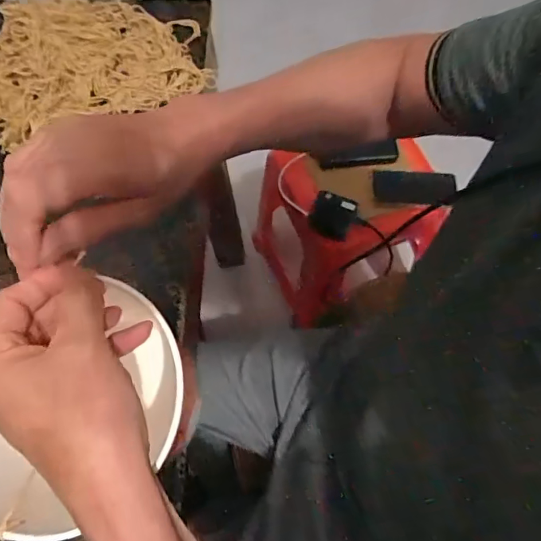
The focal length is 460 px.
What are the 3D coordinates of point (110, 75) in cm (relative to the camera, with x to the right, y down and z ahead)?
(-19.6, -23.9, 56.6)

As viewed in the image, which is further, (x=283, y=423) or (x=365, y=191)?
(x=365, y=191)

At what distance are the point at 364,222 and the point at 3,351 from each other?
2.342 feet

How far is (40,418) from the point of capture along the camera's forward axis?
23.0cm

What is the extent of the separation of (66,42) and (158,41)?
0.111 meters

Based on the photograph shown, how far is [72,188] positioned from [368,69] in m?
0.289

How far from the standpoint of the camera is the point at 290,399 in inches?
24.72

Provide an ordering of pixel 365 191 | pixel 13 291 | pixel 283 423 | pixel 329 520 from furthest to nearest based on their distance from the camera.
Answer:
1. pixel 365 191
2. pixel 283 423
3. pixel 329 520
4. pixel 13 291

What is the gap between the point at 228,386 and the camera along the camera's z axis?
0.635 m

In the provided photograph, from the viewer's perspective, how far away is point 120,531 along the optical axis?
0.713 feet

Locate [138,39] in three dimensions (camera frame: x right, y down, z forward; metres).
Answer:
(-0.168, -0.294, 0.587)

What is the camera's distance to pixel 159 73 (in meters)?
0.569

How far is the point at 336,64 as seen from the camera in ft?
1.422

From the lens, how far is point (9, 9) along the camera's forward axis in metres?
0.549

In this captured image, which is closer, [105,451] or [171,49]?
[105,451]

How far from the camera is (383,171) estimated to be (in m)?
0.898

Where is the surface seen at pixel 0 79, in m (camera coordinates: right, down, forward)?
(-0.329, -0.232, 0.562)

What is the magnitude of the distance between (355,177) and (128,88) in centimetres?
47.2

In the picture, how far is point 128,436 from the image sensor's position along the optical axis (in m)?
0.237

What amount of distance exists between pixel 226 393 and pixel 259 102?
1.353 feet

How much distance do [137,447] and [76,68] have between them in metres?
0.495

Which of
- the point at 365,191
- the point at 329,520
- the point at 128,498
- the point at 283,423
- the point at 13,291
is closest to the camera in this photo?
the point at 128,498

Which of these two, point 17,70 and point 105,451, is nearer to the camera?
point 105,451
